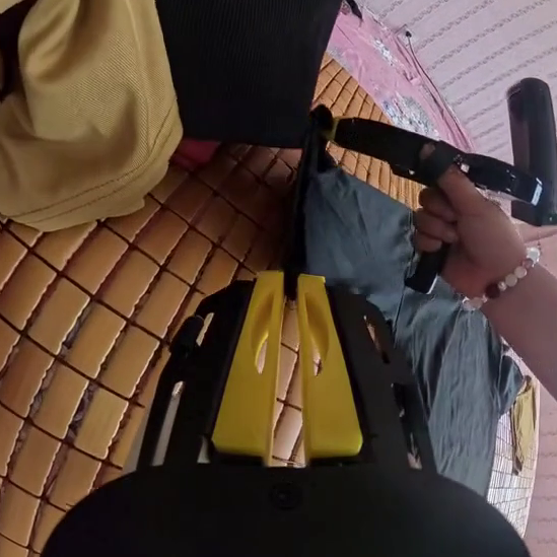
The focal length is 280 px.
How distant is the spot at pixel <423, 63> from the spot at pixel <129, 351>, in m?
1.606

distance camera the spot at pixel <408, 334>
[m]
0.313

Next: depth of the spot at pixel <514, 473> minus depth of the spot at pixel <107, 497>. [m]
0.478

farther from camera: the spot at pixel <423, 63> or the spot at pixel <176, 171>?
spot at pixel <423, 63>

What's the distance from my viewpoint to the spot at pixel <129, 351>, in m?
0.145

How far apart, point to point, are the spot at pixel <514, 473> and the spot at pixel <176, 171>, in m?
1.031

